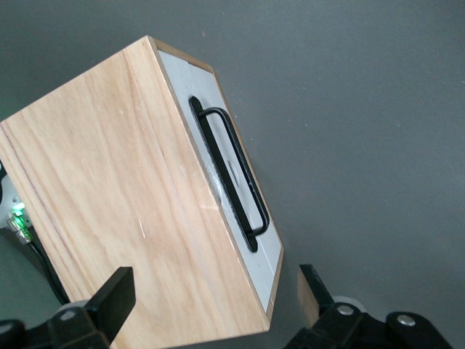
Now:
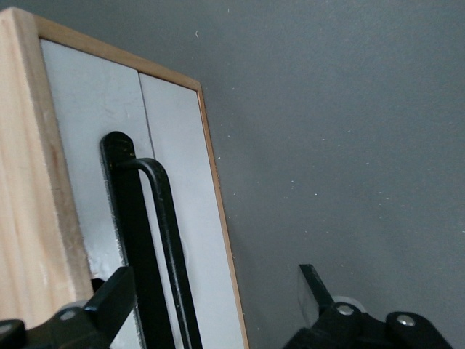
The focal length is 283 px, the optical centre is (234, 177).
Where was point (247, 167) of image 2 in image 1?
[257, 118]
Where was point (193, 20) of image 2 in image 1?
[199, 25]
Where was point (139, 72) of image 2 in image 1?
[188, 63]
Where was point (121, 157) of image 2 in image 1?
[199, 110]
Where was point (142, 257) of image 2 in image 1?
[220, 166]
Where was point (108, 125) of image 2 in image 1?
[188, 93]
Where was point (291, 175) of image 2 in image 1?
[288, 116]
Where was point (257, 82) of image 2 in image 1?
[253, 59]
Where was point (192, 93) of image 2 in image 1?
[210, 74]
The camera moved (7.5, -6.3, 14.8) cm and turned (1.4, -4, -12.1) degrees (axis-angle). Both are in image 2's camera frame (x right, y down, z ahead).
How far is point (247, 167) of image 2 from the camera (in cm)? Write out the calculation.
In image 1: (257, 118)
Lens distortion: small
Without the rotation = (257, 118) rotated by (-1.4, 4, 12.1) degrees = (288, 133)
Disparity in x = 288 − 247 = 41 px
Pixels from centre = 288 − 234 = 54 px
Depth = (focal length × move right − pixels from centre × move ahead) ÷ disparity = (283 × 7.5 − 54 × 14.8) ÷ 41 = (2122.5 − 799.2) ÷ 41 = 1323.3 ÷ 41 = 32.3 cm
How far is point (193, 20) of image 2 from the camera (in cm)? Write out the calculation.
In image 1: (199, 25)
Lens distortion: small
Without the rotation = (199, 25) rotated by (-1.4, 4, 12.1) degrees = (250, 32)
Disparity in x = 250 − 193 = 57 px
Pixels from centre = 250 − 234 = 16 px
Depth = (focal length × move right − pixels from centre × move ahead) ÷ disparity = (283 × 7.5 − 16 × 14.8) ÷ 57 = (2122.5 − 236.8) ÷ 57 = 1885.7 ÷ 57 = 33.1 cm
